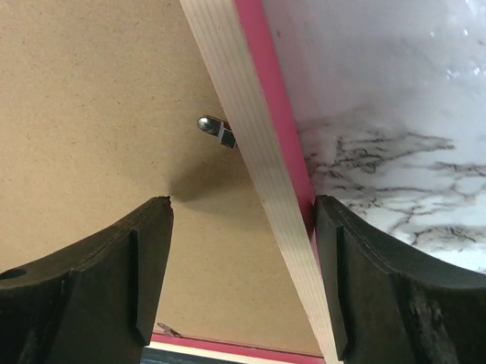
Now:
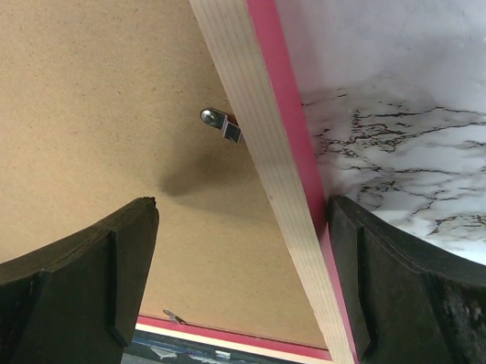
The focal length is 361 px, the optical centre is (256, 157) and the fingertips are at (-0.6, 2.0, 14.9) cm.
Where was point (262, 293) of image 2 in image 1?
[257, 300]
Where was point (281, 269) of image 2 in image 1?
[276, 275]
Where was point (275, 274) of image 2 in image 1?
[269, 281]
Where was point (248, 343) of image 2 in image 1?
[243, 354]
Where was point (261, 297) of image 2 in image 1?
[256, 305]
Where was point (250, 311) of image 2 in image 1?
[245, 320]
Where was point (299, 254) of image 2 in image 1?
[292, 257]
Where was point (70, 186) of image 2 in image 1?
[66, 197]
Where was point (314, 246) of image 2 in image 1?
[306, 249]
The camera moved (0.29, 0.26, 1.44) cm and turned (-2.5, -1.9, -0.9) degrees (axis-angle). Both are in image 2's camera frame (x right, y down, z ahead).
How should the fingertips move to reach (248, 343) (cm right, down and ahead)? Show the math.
Same point in image 1: (243, 354)
Lens distortion: small
Corrected for the turn = (243, 354) rotated by (2.5, 1.9, 0.9) degrees = (252, 334)
Parallax in y = 334 − 343 = -9 px, too small to triangulate
Depth by eye ≈ 24.7 cm
Right of the camera ≈ -0.6 cm
Down from the camera ≈ 12.9 cm
From the fingertips = (right, down, depth) − fingertips = (-0.6, 12.9, 24.7) − (-0.6, 2.0, 14.9) = (0.0, 10.9, 9.8) cm
Between the fingers? no
